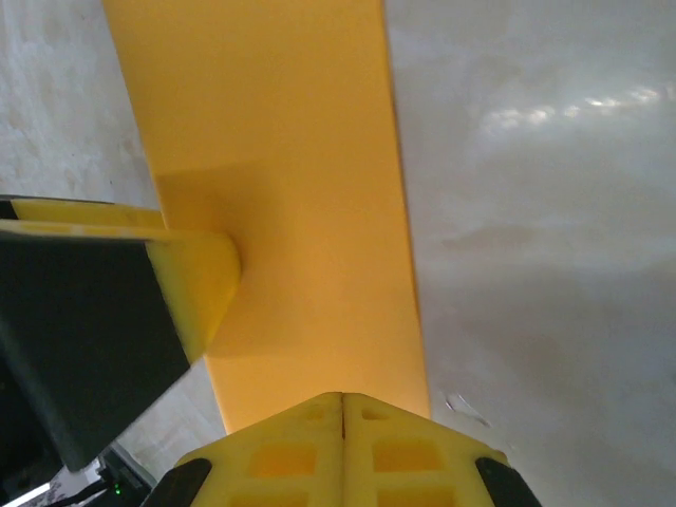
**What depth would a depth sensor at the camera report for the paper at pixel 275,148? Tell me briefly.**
Roughly 0.116 m from the viewpoint.

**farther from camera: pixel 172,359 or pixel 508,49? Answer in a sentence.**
Pixel 172,359 is further away.

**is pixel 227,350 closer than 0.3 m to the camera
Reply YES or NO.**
YES

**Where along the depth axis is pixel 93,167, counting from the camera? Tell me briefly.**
Roughly 0.221 m from the viewpoint.

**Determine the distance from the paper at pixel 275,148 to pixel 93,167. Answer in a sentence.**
It comes to 0.155 m.

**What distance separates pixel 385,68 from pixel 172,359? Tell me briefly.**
0.087 m

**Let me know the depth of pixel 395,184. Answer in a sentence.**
I'd estimate 0.099 m.

